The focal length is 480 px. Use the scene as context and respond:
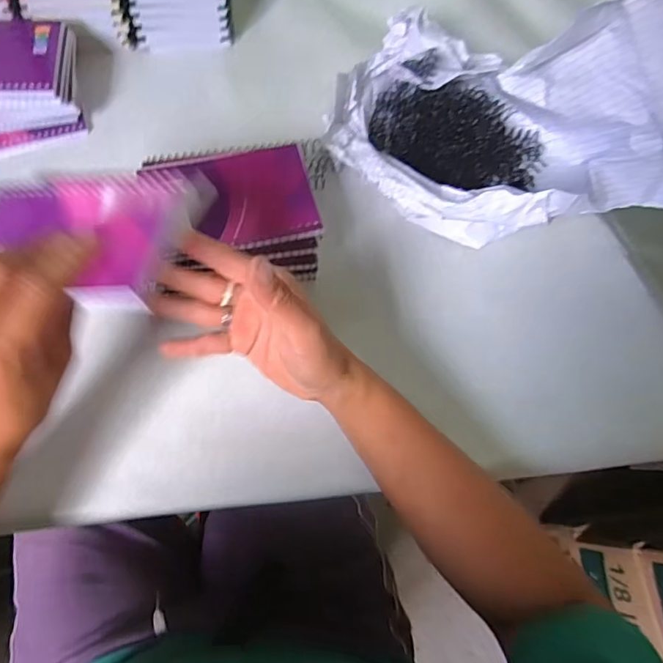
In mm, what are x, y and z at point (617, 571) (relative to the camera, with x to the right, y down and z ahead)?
(411, 358, 803)

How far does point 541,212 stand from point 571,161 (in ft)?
0.337

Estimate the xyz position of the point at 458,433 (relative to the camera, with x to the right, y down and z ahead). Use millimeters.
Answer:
(91, 78, 390)

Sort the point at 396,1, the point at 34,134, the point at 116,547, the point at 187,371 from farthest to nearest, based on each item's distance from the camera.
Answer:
the point at 396,1 > the point at 116,547 > the point at 34,134 > the point at 187,371

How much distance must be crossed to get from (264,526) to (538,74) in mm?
456

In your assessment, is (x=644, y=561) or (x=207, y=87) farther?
(x=644, y=561)

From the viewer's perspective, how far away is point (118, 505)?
1.069 feet

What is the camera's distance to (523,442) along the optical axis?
1.290 feet

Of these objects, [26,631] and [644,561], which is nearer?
[26,631]

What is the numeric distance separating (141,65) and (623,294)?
1.572 ft

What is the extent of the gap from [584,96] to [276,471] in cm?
37.1

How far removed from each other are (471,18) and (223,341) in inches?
16.93

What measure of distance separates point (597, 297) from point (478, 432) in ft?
0.512

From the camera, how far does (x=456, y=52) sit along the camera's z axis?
1.421 ft

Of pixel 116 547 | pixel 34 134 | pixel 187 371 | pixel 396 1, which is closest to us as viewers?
pixel 187 371

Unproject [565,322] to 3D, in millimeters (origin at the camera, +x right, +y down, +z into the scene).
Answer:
(184, -7, 437)

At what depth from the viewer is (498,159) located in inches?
17.04

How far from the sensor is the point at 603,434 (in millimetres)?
407

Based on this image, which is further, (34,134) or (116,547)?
(116,547)

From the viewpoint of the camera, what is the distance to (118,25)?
42.1cm

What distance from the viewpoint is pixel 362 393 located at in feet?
1.018

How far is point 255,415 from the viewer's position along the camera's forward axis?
0.365m

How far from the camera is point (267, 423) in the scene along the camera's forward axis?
36.6cm
